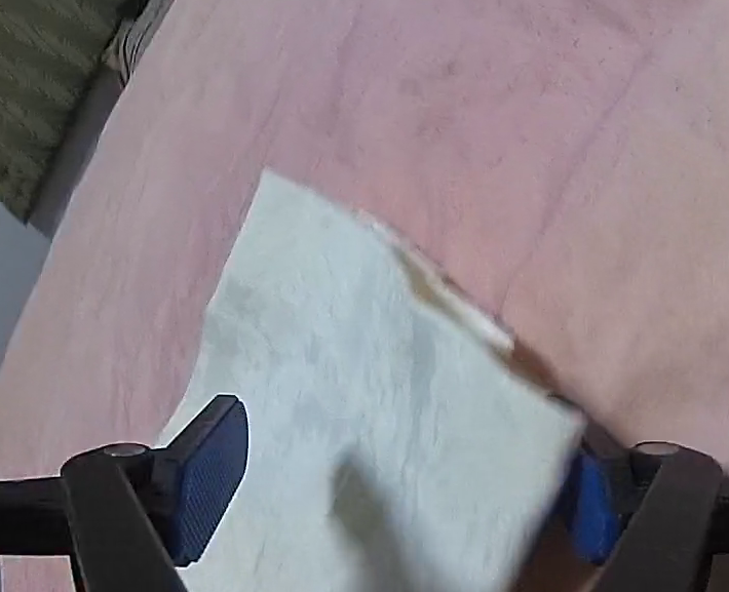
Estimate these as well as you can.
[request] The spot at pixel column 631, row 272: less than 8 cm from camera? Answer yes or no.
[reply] no
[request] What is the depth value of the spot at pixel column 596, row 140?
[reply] 18.5 cm
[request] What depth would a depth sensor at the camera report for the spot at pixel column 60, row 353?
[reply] 60.6 cm
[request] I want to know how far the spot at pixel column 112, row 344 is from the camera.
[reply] 48.1 cm
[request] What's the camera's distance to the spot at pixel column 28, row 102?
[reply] 137.6 cm
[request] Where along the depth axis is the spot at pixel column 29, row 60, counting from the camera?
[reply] 133.9 cm
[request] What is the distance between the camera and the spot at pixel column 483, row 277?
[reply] 20.3 cm
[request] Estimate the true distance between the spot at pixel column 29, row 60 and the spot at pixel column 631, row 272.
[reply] 144.2 cm
